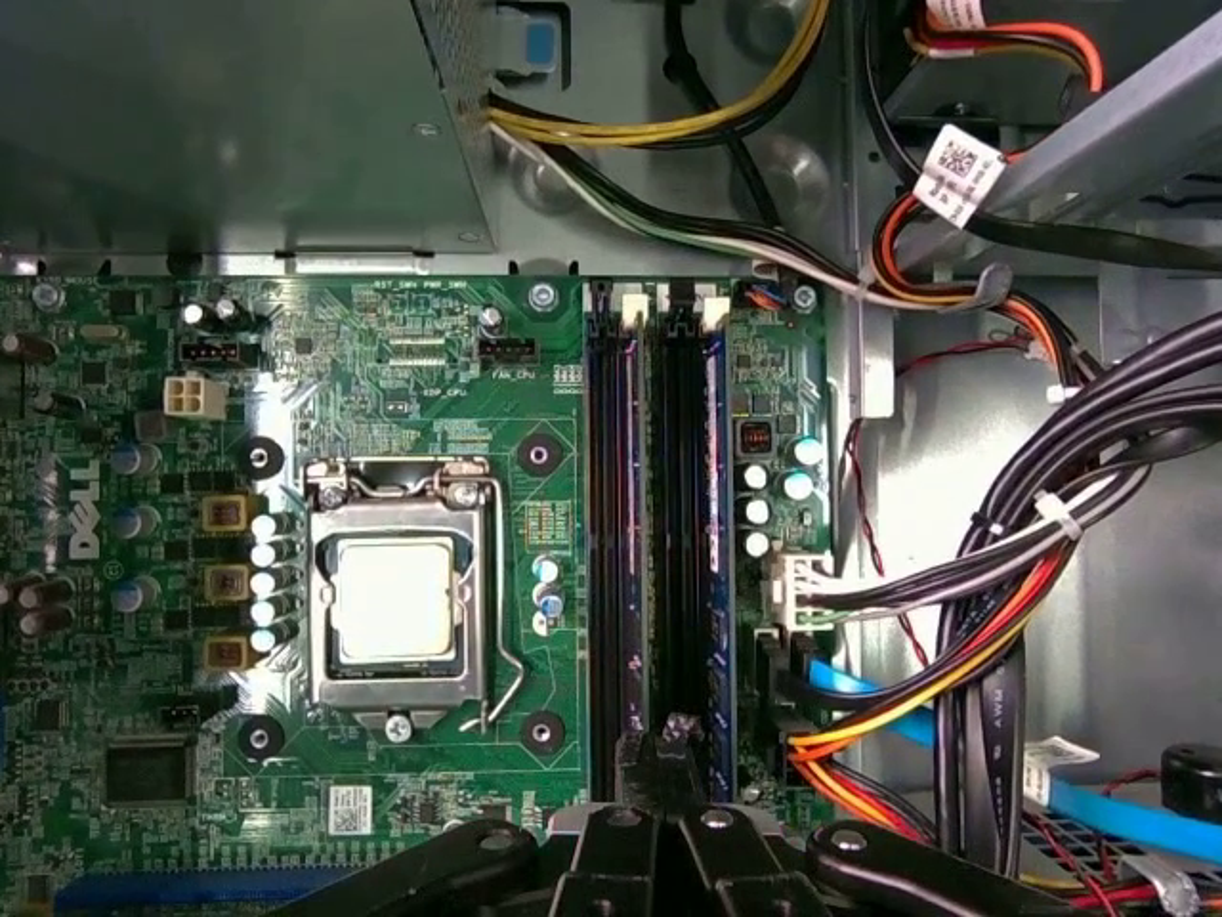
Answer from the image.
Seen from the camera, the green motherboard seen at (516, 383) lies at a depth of 21 cm.
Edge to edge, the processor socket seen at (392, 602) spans 5 cm.
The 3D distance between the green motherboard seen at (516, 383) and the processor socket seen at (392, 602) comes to 7 cm.
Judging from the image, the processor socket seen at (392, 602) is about 7 cm long.
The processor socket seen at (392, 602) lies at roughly 20 cm from the camera.
